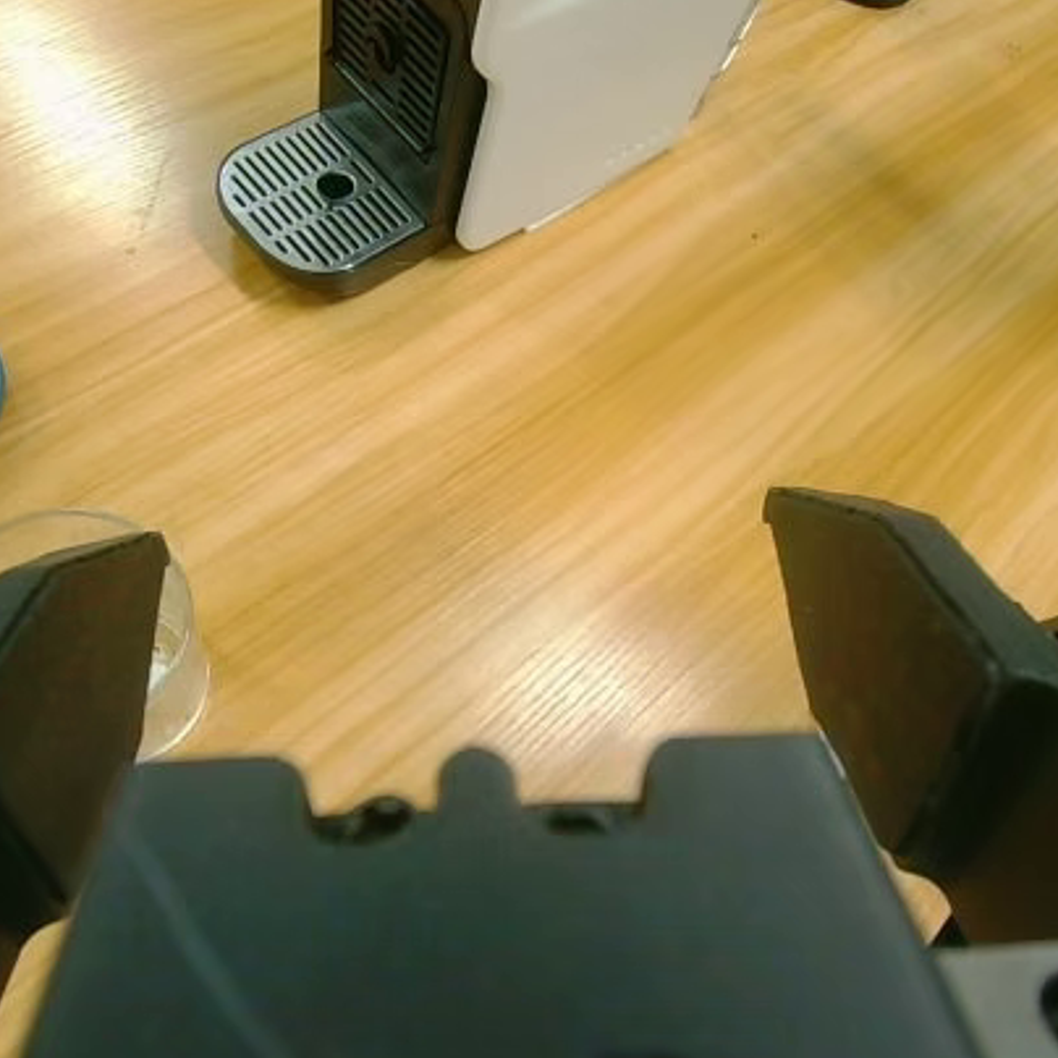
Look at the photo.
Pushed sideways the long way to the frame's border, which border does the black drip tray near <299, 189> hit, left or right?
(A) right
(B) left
A
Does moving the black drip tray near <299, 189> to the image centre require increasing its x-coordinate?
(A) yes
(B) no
A
